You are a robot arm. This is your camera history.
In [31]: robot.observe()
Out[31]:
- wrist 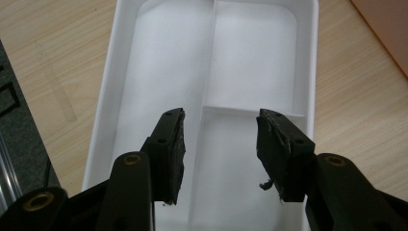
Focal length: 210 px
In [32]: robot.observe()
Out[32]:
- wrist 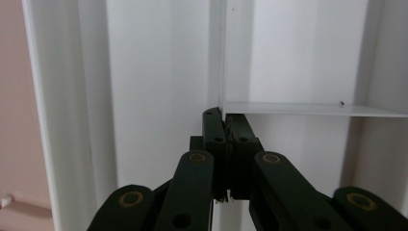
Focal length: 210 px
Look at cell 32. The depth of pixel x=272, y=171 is 0.07m.
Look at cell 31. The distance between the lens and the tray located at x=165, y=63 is 0.19m.
